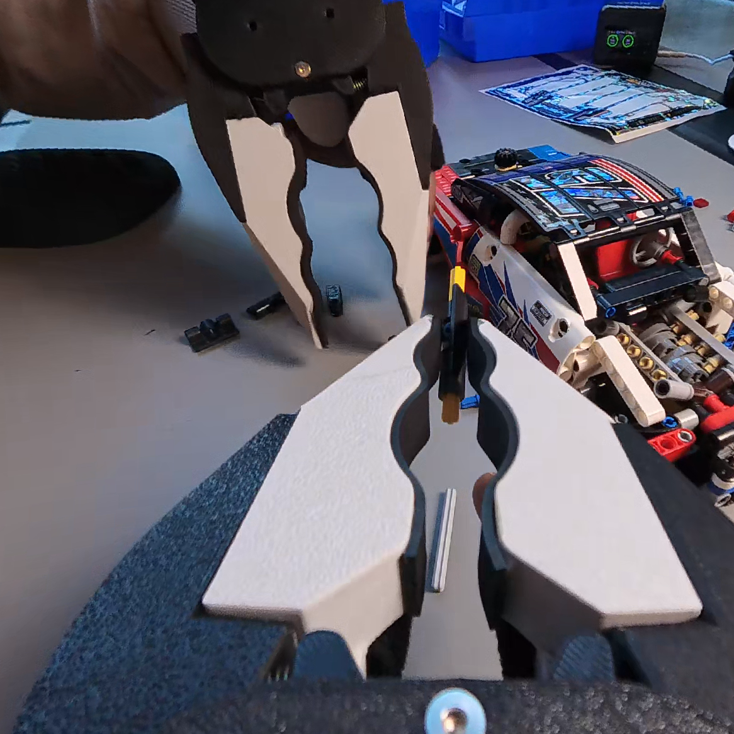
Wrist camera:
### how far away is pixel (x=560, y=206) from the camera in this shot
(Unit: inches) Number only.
8.4

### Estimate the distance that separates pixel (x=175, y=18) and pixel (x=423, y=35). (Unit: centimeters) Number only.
43.7

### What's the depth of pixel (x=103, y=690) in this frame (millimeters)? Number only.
62

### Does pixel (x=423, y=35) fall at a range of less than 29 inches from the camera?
Yep.

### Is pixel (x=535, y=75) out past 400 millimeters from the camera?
Yep.

